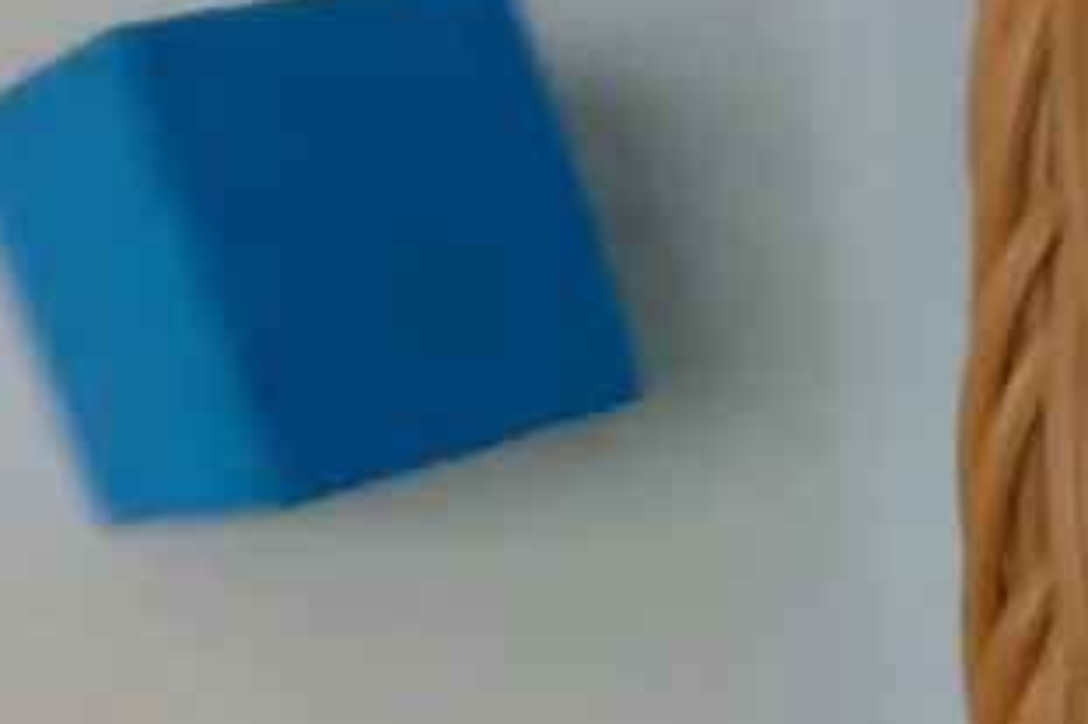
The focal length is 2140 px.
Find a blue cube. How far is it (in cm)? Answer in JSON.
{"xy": [299, 236], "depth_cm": 22.6}
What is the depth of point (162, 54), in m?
0.22
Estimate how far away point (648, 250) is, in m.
0.32
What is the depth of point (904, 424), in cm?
34.5
